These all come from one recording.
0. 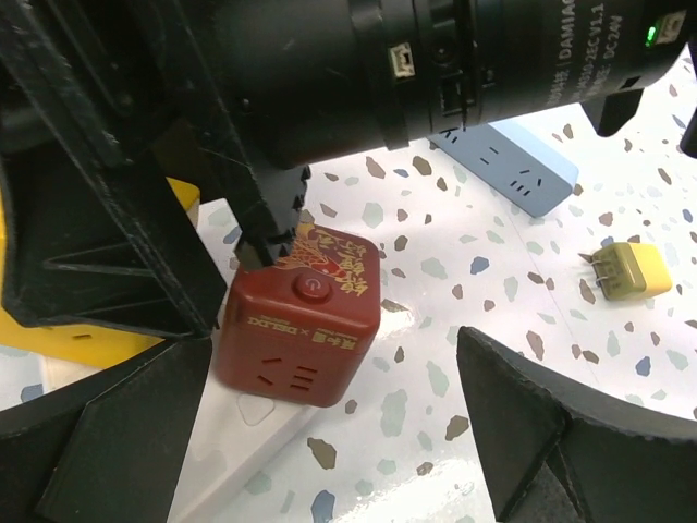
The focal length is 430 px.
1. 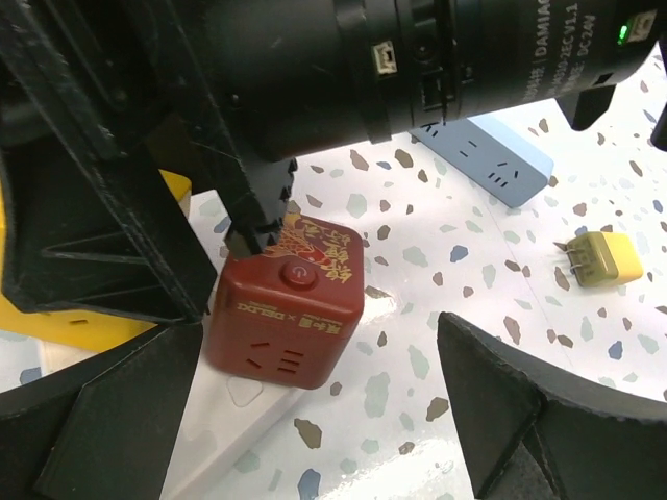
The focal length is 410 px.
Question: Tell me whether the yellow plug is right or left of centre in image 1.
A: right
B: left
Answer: A

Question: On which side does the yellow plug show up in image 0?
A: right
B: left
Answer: A

